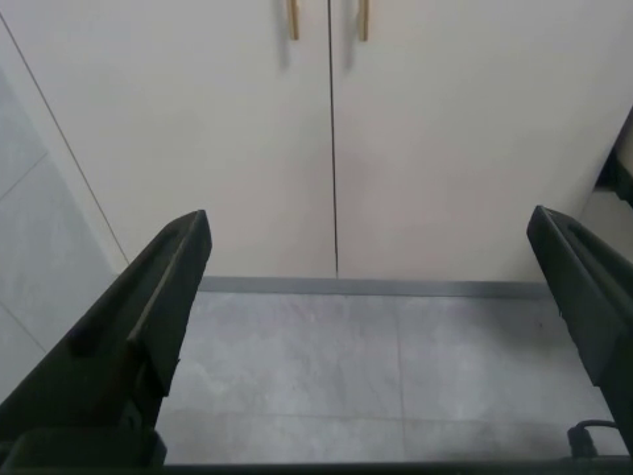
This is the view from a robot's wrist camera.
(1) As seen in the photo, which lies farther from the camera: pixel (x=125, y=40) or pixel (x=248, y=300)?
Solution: pixel (x=248, y=300)
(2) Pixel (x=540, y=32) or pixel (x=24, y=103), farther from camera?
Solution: pixel (x=24, y=103)
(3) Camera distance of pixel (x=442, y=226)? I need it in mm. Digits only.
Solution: 740
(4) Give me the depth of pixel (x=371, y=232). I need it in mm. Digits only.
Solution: 763
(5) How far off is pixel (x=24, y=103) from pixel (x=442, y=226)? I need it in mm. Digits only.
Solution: 670
